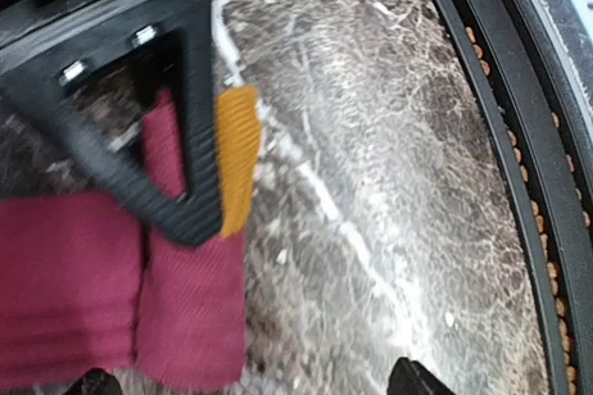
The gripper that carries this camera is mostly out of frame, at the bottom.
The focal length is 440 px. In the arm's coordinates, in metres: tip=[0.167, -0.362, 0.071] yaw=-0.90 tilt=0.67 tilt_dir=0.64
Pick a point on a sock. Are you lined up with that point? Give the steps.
Sock: at (193, 296)
Where the gripper would land if it went straight down: (252, 348)
Offset right in the image ≈ -0.018 m
Offset up in the image ≈ 0.021 m
Image right, in the arm's axes = (cos(yaw), sin(yaw)) = (cos(-0.90), sin(-0.90)) = (0.622, -0.783)
Image up, in the arm's axes = (-sin(yaw), cos(yaw)) = (0.783, 0.622)
Move = offset right × image right + offset up × image up = -0.018 × (0.622, -0.783) + 0.021 × (0.783, 0.622) = (0.005, 0.027) m
Target = tip + move = (0.167, -0.362) + (0.005, 0.027) = (0.172, -0.335) m
Length of the move = √(0.005² + 0.027²) = 0.027 m
Lined up (within 0.02 m)? 0.027 ≥ 0.02, so no
